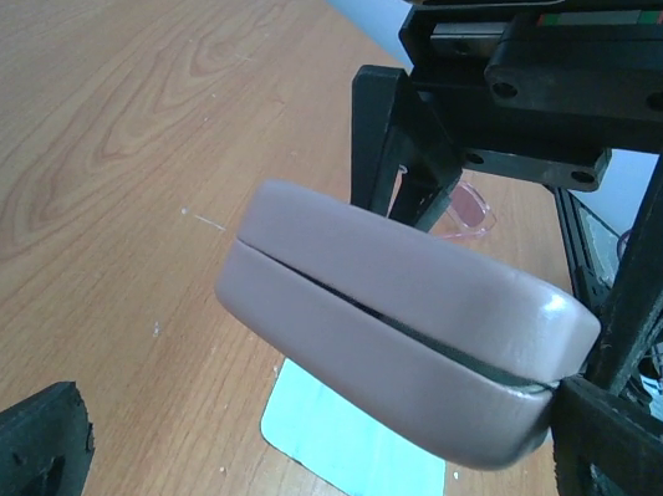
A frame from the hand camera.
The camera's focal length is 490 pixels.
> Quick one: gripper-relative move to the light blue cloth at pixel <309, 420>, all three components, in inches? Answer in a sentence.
The fingertips need to go 0.1 inches left, 6.1 inches down and 5.9 inches forward.
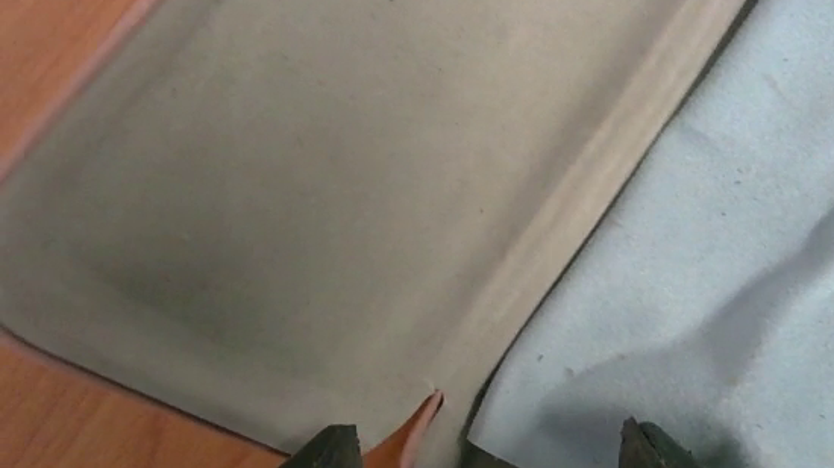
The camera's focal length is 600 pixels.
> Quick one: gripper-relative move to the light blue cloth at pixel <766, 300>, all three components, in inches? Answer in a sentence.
The fingertips need to go 2.0 inches right, 0.6 inches up and 1.0 inches forward.
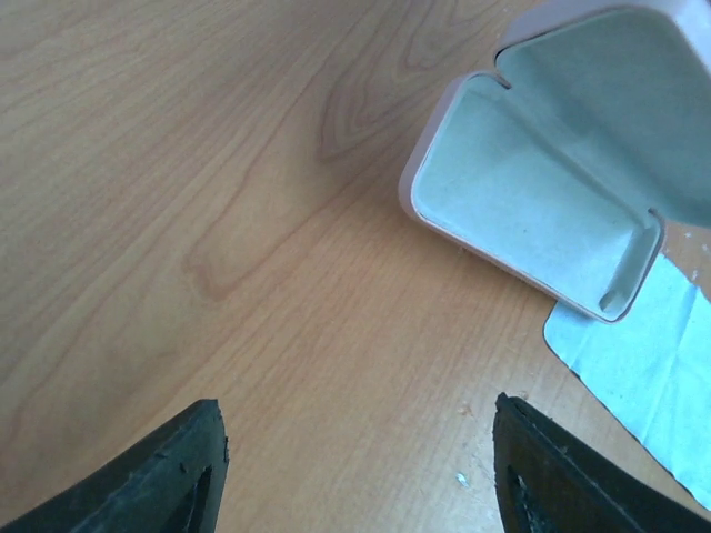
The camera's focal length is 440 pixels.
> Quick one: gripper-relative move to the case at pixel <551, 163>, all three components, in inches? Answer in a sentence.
The fingertips need to go 3.9 inches right, 1.1 inches up and 5.9 inches forward.
